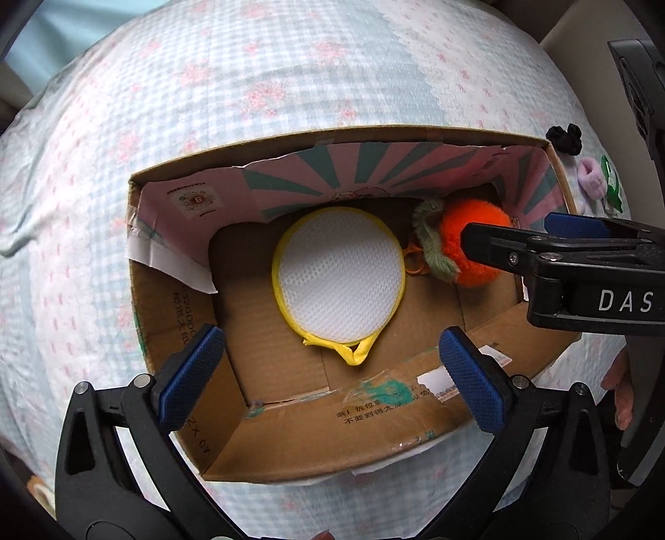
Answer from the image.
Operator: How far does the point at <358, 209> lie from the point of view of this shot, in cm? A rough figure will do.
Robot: Maybe 20 cm.
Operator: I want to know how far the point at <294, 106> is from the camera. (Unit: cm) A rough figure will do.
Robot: 23 cm from the camera.
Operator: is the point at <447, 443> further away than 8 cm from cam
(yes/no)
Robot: yes
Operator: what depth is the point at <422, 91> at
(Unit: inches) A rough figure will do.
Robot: It's about 10 in away.
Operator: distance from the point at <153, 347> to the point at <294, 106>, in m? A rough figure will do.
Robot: Straight line: 0.24 m.
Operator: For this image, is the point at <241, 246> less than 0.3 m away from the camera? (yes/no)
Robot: yes
